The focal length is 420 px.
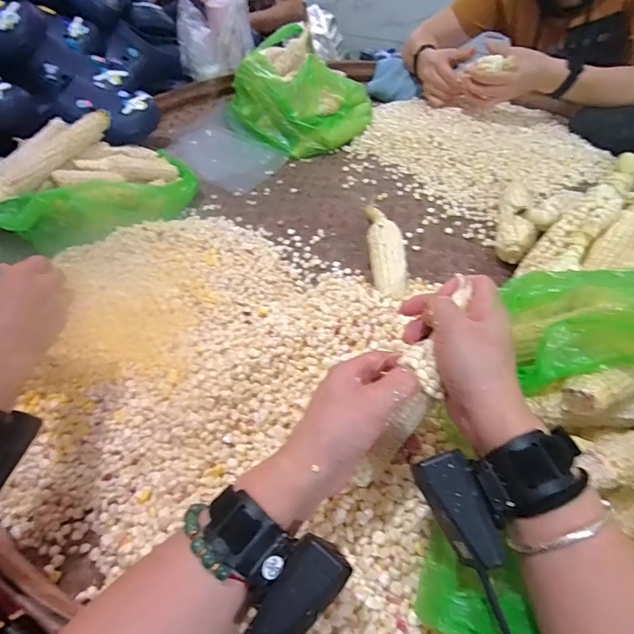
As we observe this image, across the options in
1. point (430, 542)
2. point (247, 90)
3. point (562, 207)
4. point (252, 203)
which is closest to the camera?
point (430, 542)

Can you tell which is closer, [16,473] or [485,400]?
[485,400]

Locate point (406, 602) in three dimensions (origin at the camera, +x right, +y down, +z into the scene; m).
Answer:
(0.068, 0.218, 0.322)

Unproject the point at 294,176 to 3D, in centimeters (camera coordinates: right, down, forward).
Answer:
(-4.5, -27.9, 83.7)

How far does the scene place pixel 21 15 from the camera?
792mm

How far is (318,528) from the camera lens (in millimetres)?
365

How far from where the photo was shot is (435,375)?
0.317 meters

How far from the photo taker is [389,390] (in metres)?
0.282

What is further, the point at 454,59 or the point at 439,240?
the point at 454,59

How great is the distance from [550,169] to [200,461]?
731 mm

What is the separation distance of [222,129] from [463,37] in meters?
0.663

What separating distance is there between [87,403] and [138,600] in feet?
0.900

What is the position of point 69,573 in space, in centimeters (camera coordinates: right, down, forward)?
(-22.2, 22.9, 37.7)

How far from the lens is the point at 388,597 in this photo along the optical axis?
0.325m

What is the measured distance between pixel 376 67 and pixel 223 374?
3.206 ft

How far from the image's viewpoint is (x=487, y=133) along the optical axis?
810 millimetres

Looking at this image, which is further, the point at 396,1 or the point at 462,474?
the point at 396,1

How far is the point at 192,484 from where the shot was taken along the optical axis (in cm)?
39.5

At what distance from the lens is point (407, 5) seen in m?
2.311

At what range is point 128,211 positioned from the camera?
715mm

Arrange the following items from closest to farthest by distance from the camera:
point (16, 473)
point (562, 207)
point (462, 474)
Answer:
point (462, 474), point (16, 473), point (562, 207)

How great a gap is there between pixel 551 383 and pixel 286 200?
547 millimetres

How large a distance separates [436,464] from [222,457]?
0.225 meters
